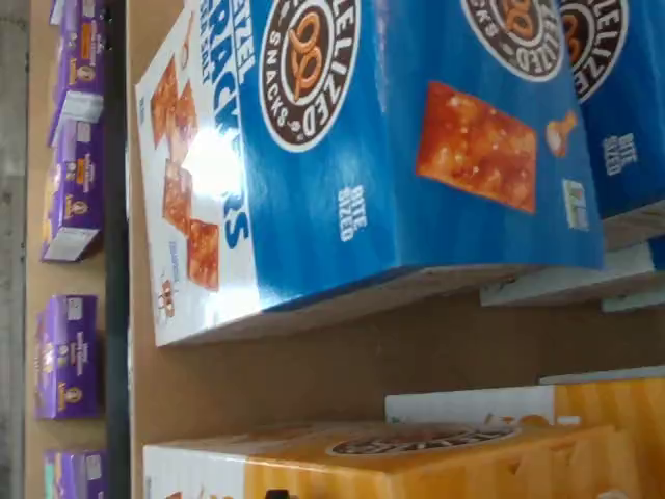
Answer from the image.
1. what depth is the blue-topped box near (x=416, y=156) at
14.6 centimetres
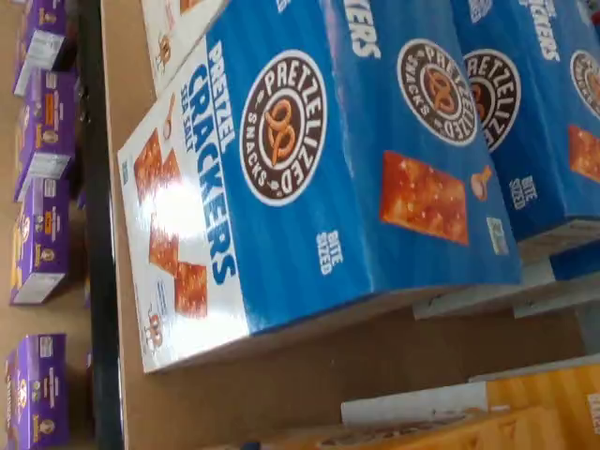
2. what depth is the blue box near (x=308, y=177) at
19.5 centimetres
